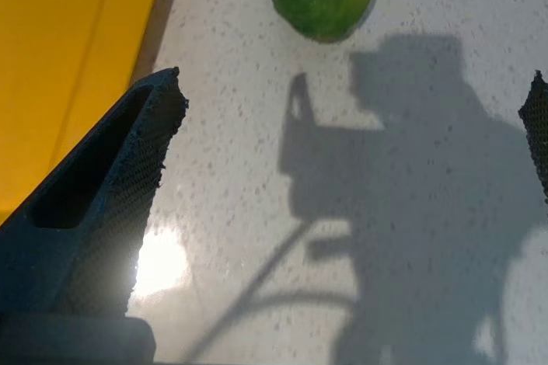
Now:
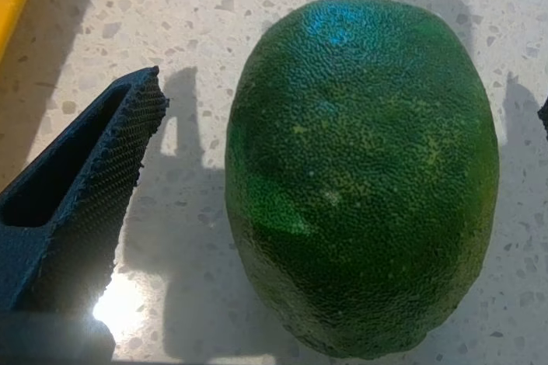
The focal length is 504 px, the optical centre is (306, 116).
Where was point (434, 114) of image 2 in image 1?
out of view
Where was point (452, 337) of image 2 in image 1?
[380, 70]
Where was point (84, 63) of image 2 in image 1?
out of view
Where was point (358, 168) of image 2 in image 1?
out of view
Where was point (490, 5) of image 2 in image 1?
out of view
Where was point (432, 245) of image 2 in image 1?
out of view
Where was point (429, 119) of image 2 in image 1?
out of view
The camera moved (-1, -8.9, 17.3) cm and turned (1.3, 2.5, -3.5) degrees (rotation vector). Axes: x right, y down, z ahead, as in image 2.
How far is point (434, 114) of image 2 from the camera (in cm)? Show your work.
Same point in image 1: out of view, so can't triangulate
Depth by eye ~ 10.3 cm
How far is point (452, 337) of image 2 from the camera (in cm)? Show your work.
Same point in image 1: (380, 70)
Lens distortion: small
With the camera's turn undone = (380, 70) rotated by (-1.3, -2.5, 3.5) degrees = (360, 86)
Disparity in y = 86 - 337 = -251 px
Pixels from centre = 86 - 116 = -30 px
Depth = (focal length * move down - pixels from centre * move ahead) / disparity = (504 * (-8.9) - (-30) * 17.3) / (-251) = (-4485.6 - (-519)) / (-251) = -3966.6 / (-251) = 15.8 cm
